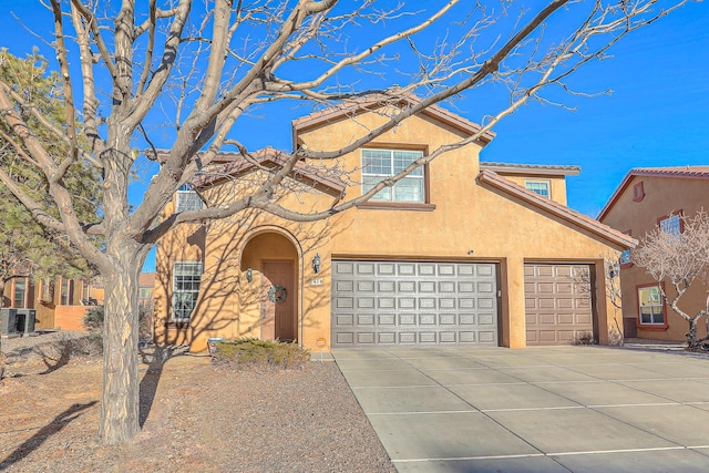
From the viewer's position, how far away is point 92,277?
38.2 ft

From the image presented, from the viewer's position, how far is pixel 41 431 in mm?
5930

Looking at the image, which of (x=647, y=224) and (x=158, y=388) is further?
(x=647, y=224)

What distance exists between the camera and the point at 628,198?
22281 millimetres

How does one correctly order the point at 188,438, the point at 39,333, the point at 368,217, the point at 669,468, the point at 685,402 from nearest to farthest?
the point at 669,468
the point at 188,438
the point at 685,402
the point at 368,217
the point at 39,333

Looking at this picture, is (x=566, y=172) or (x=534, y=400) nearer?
(x=534, y=400)

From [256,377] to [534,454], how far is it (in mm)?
5591

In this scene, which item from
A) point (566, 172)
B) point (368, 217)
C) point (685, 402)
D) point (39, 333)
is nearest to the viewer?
point (685, 402)

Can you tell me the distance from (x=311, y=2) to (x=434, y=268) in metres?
10.5

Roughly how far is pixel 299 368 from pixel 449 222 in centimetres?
656

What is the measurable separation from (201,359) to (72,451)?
21.5ft

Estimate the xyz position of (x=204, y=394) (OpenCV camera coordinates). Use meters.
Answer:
(-2.39, 2.52, 7.91)

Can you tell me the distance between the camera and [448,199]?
14.5m

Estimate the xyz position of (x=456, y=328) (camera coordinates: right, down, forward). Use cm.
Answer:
(297, 267, 1443)

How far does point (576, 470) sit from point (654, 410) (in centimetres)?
302

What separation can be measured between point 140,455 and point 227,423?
133 cm

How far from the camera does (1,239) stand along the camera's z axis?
909cm

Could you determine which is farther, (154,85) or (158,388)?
(158,388)

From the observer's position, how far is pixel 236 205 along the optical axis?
5.79 meters

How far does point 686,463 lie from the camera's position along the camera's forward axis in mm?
4867

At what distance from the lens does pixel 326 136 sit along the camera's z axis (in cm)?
1452

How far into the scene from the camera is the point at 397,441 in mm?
5562

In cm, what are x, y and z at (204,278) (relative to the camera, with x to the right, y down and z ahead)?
(-386, 108, 1279)
